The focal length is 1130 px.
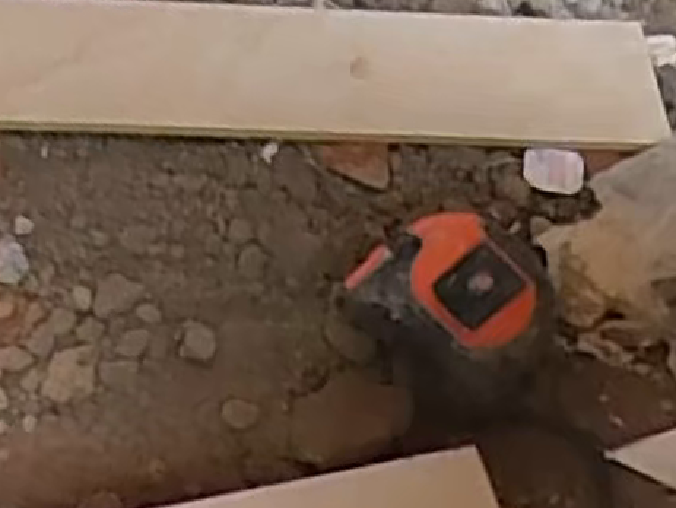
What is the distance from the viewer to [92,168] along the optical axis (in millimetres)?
599

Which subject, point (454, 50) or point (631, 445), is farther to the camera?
point (454, 50)

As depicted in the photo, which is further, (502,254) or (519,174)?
(519,174)

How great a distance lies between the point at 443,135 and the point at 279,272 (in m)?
0.12

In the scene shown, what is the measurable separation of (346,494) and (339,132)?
258 mm

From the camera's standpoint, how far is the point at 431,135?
24.78 inches

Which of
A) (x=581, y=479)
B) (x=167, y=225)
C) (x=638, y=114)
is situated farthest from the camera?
(x=638, y=114)

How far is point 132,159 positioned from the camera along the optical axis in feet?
2.00

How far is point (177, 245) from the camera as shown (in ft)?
1.90

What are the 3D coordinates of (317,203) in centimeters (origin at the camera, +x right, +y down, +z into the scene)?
(-1.1, -2.7, 61.3)

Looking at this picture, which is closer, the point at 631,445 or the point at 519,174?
the point at 631,445

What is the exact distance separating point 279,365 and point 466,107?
0.19 metres

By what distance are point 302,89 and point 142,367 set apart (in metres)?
0.19

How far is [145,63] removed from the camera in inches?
24.25

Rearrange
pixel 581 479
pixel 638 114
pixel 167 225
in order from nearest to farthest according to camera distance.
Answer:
pixel 581 479
pixel 167 225
pixel 638 114

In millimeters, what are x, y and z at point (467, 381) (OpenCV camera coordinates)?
(59, 58, 520)

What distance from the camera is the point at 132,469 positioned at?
0.51 metres

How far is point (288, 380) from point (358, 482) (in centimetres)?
13.3

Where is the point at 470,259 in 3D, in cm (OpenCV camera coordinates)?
(6.2, 0.2, 53.2)

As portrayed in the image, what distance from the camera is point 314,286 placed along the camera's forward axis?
0.58 metres

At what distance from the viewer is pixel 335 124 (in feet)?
2.05

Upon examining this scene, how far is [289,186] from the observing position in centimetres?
61.5

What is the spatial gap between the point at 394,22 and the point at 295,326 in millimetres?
211
